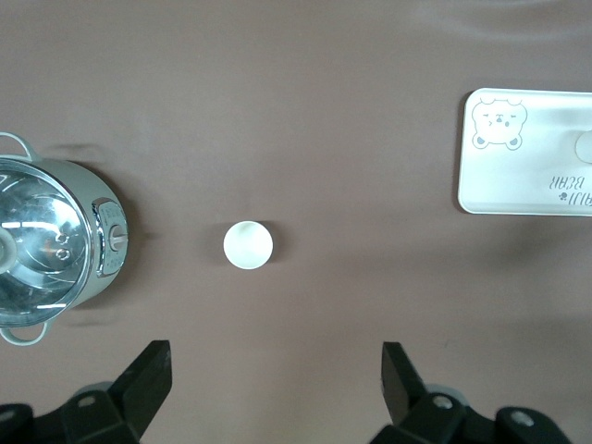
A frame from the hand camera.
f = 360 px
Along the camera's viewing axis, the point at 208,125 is 62.0cm out.
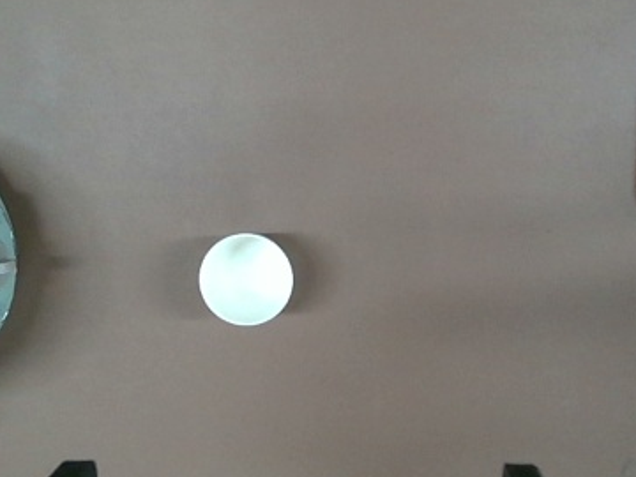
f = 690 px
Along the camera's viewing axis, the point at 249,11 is 62.4cm out.
